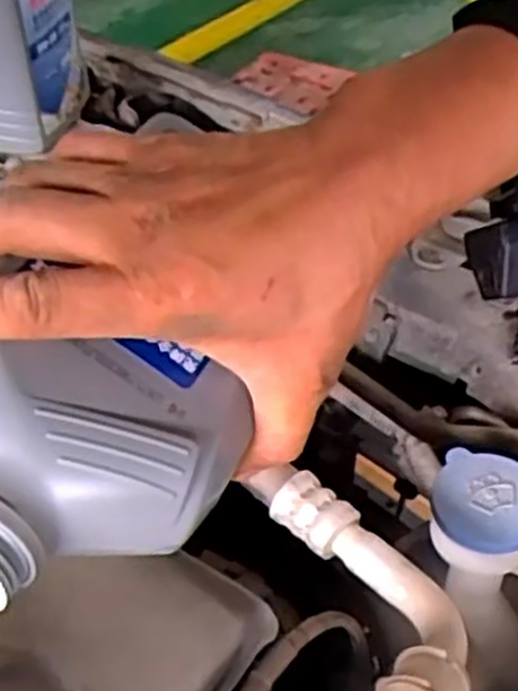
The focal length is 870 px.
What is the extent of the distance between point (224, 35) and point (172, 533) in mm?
2424

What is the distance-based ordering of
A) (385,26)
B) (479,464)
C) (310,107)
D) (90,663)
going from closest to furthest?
(90,663), (479,464), (310,107), (385,26)

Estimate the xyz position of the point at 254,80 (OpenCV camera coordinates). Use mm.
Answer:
(-10, -708, 2371)

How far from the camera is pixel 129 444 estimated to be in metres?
0.281

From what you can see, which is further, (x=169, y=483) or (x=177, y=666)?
(x=177, y=666)

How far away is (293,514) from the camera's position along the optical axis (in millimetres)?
390

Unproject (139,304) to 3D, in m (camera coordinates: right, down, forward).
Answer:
(-0.037, -0.013, 0.278)

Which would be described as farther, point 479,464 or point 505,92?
point 479,464

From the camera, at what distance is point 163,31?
2663mm

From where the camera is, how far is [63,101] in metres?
0.697

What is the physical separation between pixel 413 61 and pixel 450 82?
0.017 m

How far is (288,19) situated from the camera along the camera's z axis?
2602 mm

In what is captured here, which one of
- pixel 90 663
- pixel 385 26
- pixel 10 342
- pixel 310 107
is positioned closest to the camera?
pixel 10 342

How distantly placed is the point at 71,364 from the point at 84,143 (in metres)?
0.088

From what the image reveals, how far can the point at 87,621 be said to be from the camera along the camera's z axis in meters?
0.346

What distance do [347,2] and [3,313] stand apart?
8.753 feet

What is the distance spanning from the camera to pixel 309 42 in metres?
2.580

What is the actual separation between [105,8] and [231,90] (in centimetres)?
196.6

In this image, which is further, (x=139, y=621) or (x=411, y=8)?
(x=411, y=8)

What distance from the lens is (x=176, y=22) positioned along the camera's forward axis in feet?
8.976

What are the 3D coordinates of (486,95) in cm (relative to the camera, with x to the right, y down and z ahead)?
(7.7, -8.4, 29.4)

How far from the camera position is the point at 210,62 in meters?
2.434

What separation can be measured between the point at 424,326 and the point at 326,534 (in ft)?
0.713
